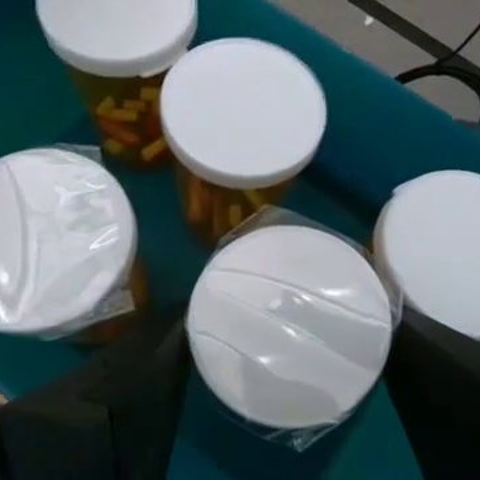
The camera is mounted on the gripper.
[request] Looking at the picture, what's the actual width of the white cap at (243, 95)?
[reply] 1.7 inches.
